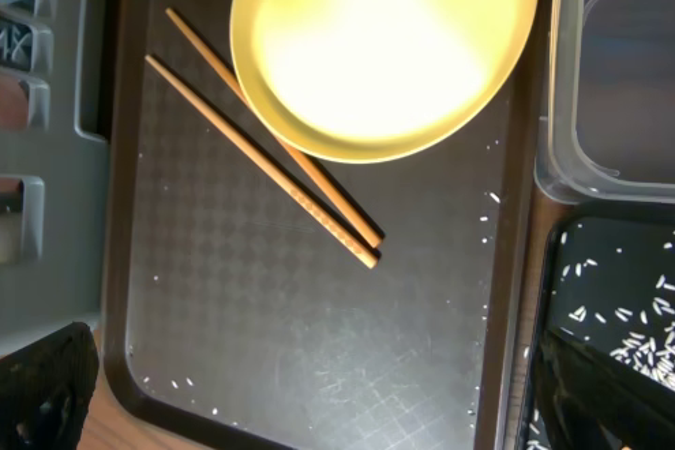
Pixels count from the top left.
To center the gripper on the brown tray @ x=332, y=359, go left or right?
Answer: right
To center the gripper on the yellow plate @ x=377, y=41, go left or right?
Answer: right
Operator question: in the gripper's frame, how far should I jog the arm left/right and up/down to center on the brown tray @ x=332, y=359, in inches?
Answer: 1 in right and 6 in down
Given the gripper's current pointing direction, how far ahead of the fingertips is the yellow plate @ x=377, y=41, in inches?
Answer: about 9 in
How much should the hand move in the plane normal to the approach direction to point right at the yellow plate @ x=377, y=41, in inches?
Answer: 2 in right and 2 in up
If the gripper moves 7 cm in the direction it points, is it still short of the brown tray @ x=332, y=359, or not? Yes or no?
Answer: yes
